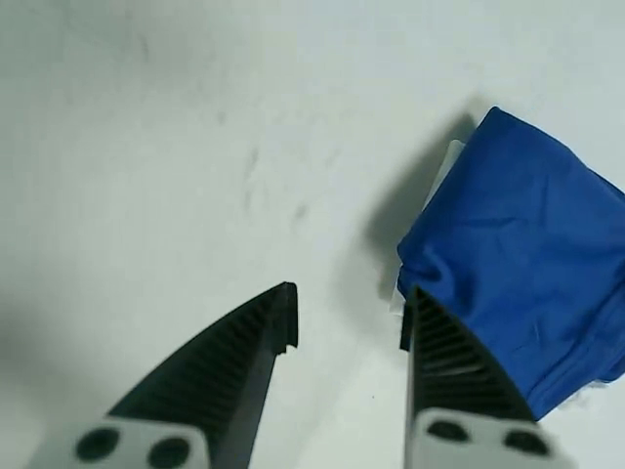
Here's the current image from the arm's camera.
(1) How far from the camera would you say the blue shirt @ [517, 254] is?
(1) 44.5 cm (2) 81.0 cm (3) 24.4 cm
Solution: (3) 24.4 cm
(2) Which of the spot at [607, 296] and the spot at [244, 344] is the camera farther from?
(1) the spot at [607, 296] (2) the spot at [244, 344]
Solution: (1) the spot at [607, 296]
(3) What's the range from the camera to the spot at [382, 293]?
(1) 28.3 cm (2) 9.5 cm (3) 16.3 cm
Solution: (1) 28.3 cm
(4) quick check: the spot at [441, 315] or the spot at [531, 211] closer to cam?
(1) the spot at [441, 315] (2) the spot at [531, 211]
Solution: (1) the spot at [441, 315]
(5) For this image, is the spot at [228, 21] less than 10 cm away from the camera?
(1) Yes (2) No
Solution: (2) No
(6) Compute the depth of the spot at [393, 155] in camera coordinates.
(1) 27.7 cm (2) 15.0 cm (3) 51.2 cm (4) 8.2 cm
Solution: (1) 27.7 cm
